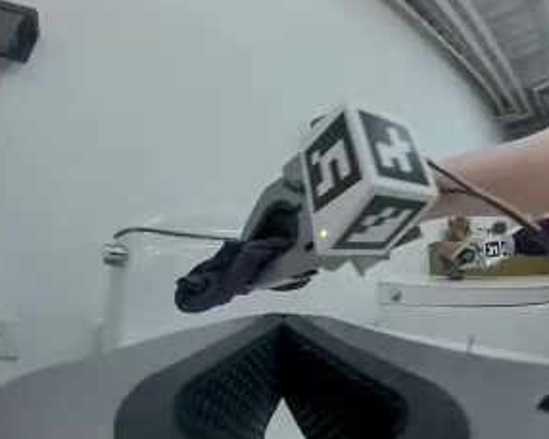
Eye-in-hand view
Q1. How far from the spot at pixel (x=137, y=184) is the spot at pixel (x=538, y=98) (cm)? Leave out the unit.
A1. 477.0

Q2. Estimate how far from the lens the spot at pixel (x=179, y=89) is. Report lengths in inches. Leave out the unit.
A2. 31.6

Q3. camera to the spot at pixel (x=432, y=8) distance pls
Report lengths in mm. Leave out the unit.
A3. 1955

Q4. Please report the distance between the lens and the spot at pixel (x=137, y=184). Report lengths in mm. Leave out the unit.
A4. 716

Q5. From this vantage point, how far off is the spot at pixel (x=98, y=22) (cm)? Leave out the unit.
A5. 66.2

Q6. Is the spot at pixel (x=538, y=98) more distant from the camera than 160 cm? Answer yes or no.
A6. Yes

